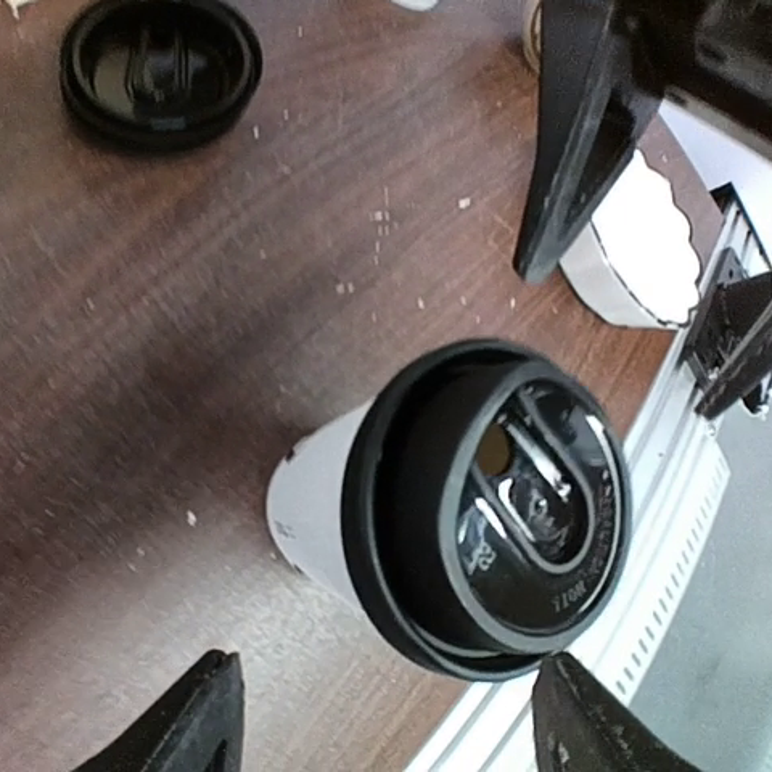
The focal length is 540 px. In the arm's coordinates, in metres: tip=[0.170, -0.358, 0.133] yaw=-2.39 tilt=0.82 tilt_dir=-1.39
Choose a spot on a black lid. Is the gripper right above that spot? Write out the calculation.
Black lid: at (161, 73)
Where the gripper would land: (232, 600)
Offset right in the image ≈ -0.063 m
Offset up in the image ≈ 0.219 m
Image right, in the arm's axes = (cos(yaw), sin(yaw)) = (cos(-2.39), sin(-2.39)) = (-0.731, -0.683)
Image up, in the arm's axes = (-sin(yaw), cos(yaw)) = (0.683, -0.731)
Move = offset right * image right + offset up * image up = -0.063 * (-0.731, -0.683) + 0.219 * (0.683, -0.731) = (0.196, -0.117) m
Target = tip + move = (0.170, -0.358) + (0.196, -0.117) = (0.366, -0.475) m
Distance to move = sqrt(0.196^2 + (-0.117)^2) = 0.228 m
Lined up (within 0.02 m)? 0.228 >= 0.02, so no
